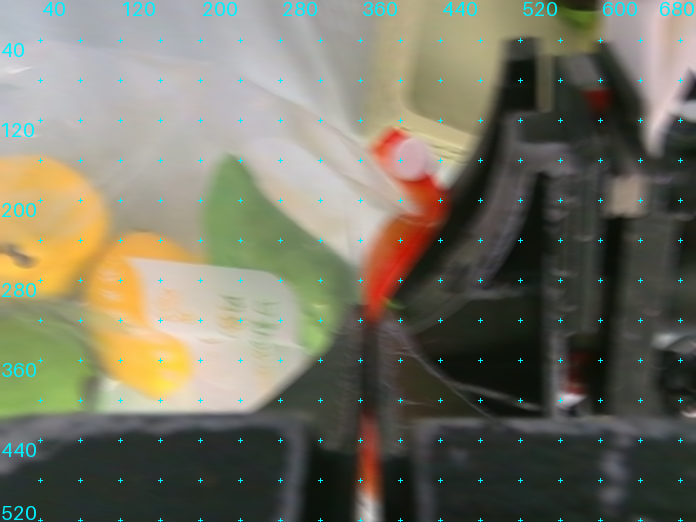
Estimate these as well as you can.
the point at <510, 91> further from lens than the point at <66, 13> No
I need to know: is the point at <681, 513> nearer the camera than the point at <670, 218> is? Yes
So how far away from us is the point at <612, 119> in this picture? About 12.4 centimeters
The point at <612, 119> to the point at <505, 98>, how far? About 4.3 centimeters
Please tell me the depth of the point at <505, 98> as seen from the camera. About 16.1 centimeters
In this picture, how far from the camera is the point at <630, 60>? About 12.0 centimeters
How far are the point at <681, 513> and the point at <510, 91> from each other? About 14.7 centimeters
